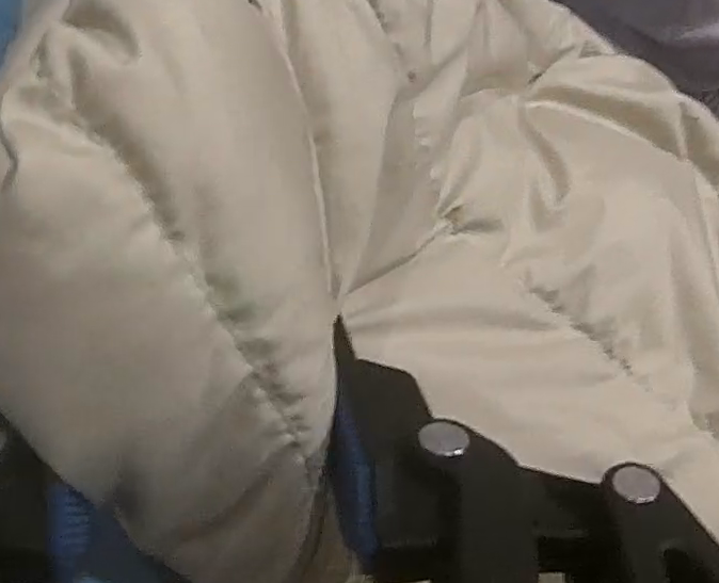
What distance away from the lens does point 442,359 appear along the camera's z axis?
0.143 m

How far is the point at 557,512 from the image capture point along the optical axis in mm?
81

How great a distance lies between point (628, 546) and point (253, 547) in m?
0.059

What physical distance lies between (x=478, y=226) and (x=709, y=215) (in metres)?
0.116

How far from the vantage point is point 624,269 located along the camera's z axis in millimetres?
174

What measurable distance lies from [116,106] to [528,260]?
11.4 centimetres

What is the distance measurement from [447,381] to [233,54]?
0.082m

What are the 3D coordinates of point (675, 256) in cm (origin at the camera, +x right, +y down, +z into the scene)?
(9.9, -0.6, 18.6)

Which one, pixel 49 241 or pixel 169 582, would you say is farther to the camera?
pixel 169 582

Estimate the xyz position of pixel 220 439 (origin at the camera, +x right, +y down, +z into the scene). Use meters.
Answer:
(-0.018, 0.021, 0.089)

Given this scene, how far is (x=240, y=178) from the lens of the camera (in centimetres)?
9.3

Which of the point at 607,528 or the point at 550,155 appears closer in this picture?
the point at 607,528

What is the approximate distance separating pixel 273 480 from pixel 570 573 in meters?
0.045

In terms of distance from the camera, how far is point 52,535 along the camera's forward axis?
70 millimetres

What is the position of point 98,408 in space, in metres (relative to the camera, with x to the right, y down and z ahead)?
(-0.034, 0.017, 0.082)

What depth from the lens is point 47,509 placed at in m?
0.072

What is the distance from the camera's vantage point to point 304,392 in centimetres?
9.2

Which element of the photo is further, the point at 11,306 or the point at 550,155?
the point at 550,155

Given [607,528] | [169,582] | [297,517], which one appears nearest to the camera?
[607,528]

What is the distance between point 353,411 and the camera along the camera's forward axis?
0.303 feet

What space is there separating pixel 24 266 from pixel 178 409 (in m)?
0.028

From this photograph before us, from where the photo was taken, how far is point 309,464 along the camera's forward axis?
9.3 cm

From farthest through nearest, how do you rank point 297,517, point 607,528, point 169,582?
point 169,582 → point 297,517 → point 607,528
